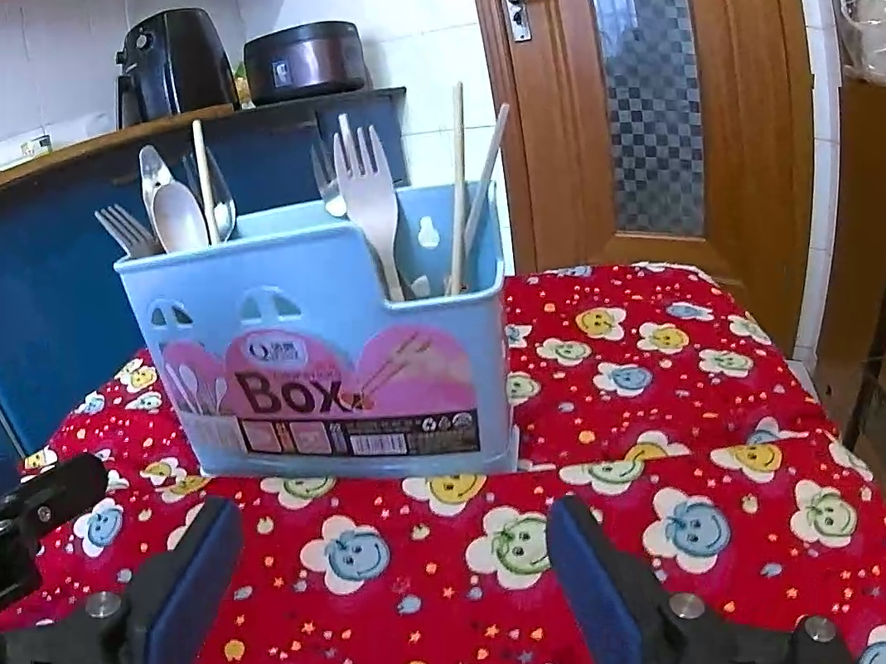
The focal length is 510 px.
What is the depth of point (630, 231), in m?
1.248
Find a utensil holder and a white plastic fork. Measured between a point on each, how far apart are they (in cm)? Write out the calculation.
Utensil holder: pixel (282, 351), depth ≈ 21.9 cm
White plastic fork: pixel (365, 178), depth ≈ 23.3 cm
Difference in the image plane ≈ 9.1 cm
Depth difference = 23.3 − 21.9 = 1.4 cm
Total distance = √(difference in the image plane² + depth difference²) = √(9.1² + 1.4²) = 9.2 cm
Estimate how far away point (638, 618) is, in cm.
7.0
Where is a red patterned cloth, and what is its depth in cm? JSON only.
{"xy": [392, 635], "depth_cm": 17.8}
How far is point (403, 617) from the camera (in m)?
0.185
